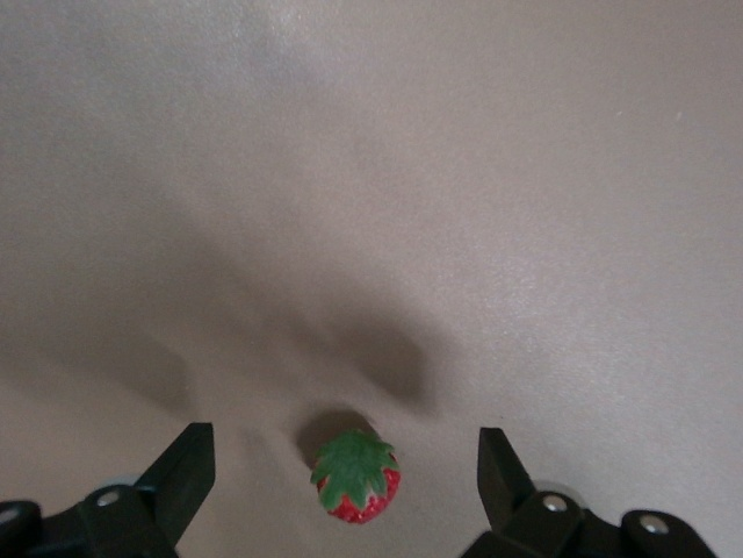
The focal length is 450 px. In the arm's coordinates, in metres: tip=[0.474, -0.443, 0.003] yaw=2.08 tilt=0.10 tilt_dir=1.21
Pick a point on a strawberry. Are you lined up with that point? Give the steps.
Strawberry: pixel (356, 471)
Spot straight below the gripper: (346, 454)
Gap right in the image ≈ 0.003 m
Gap up in the image ≈ -0.002 m
Image right, in the arm's axes = (cos(yaw), sin(yaw)) = (cos(2.08), sin(2.08)) = (-0.487, 0.873)
Image up, in the arm's axes = (-sin(yaw), cos(yaw)) = (-0.873, -0.487)
Move = gap right × image right + gap up × image up = 0.003 × (-0.487, 0.873) + (-0.002) × (-0.873, -0.487) = (0.000, 0.004) m
Target = tip + move = (0.474, -0.443) + (0.000, 0.004) = (0.474, -0.439) m
Distance to move = √(0.000² + 0.004²) = 0.004 m
Lined up (within 0.02 m)? 0.004 < 0.02, so yes
